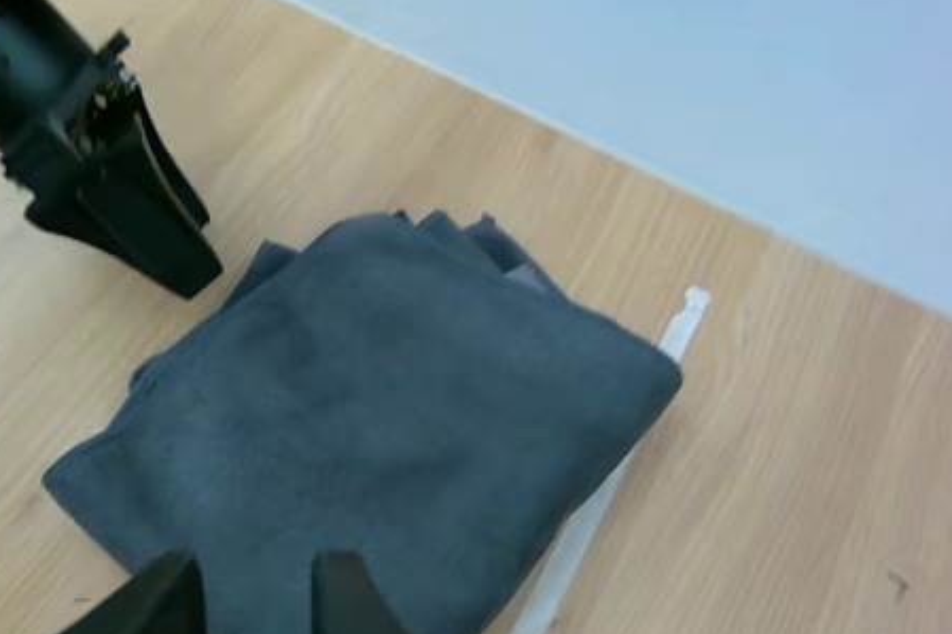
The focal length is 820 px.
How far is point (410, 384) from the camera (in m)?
0.357
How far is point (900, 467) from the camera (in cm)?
37.6
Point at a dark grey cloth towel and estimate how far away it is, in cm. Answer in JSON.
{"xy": [403, 408], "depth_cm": 35.1}
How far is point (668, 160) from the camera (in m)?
0.438
